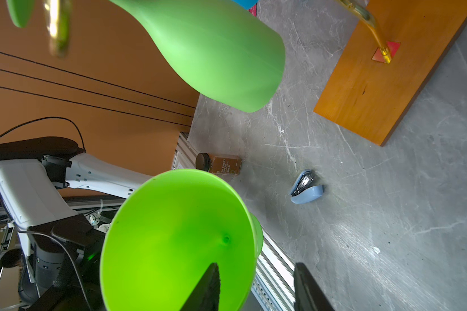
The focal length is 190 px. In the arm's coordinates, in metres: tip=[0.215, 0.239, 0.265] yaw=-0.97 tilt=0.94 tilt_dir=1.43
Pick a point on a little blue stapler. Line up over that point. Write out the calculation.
Little blue stapler: at (304, 193)
Going straight down, the gripper lands at: (378, 215)
Offset right in the image ≈ -0.102 m
Offset up in the image ≈ 0.028 m
Image right, in the arm's axes = (cos(yaw), sin(yaw)) = (cos(-0.97), sin(-0.97)) = (0.565, -0.825)
Image up, in the arm's axes = (-sin(yaw), cos(yaw)) = (0.825, 0.565)
Move = offset right · image right + offset up · image up = -0.102 · (0.565, -0.825) + 0.028 · (0.825, 0.565) = (-0.035, 0.100) m
Goal = tip + move = (0.215, 0.239) + (-0.035, 0.100) = (0.180, 0.339) m
Distance to move = √((-0.035)² + 0.100²) = 0.106 m
Lined up before moving (within 0.02 m)? 0.106 ≥ 0.02, so no
